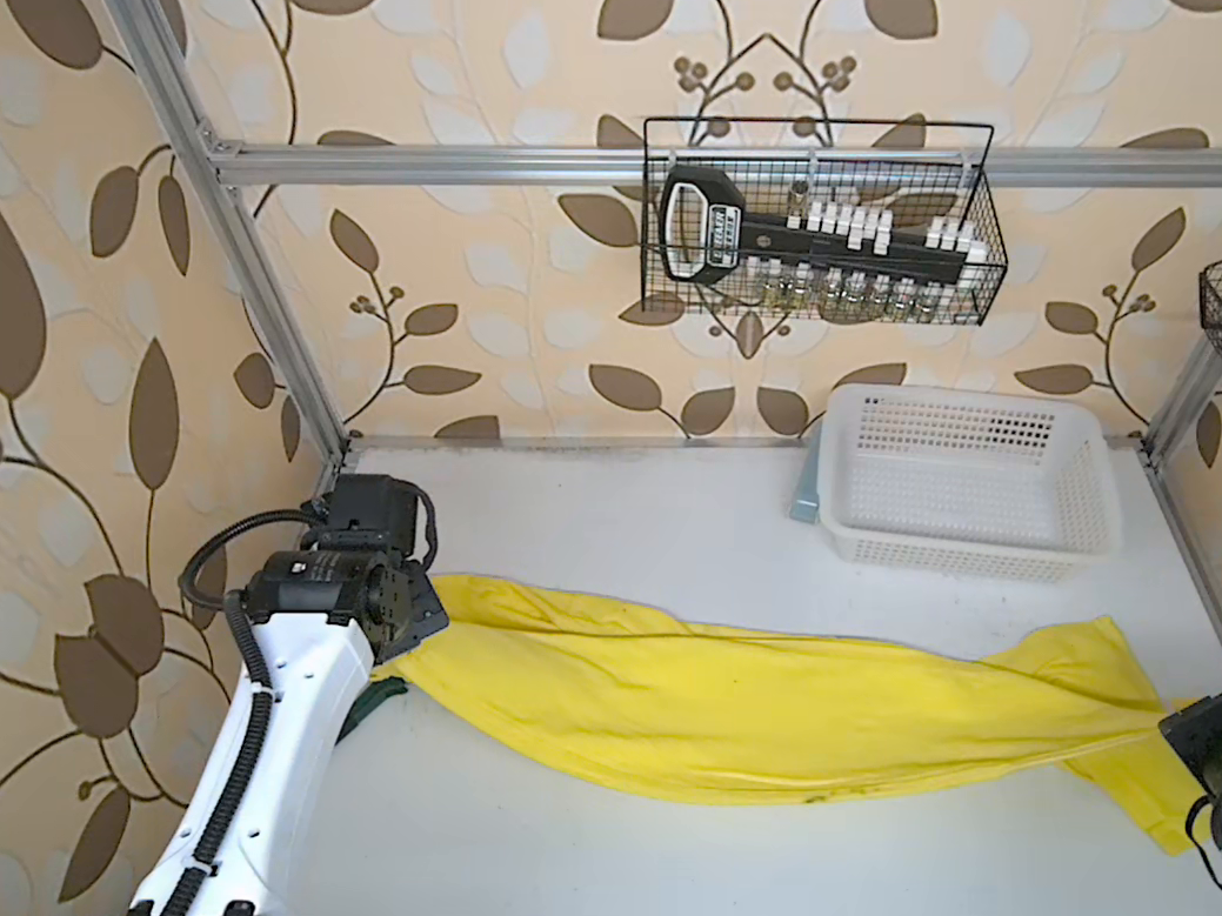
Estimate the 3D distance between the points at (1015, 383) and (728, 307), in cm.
41.3
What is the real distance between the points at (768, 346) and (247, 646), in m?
0.801
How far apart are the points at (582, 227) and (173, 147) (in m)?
0.430
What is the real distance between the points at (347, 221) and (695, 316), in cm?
43.0
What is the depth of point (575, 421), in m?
1.249
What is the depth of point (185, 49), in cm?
86.4
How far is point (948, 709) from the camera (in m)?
0.935
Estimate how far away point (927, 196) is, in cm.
94.8
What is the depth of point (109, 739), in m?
0.811
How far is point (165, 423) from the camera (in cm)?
91.1
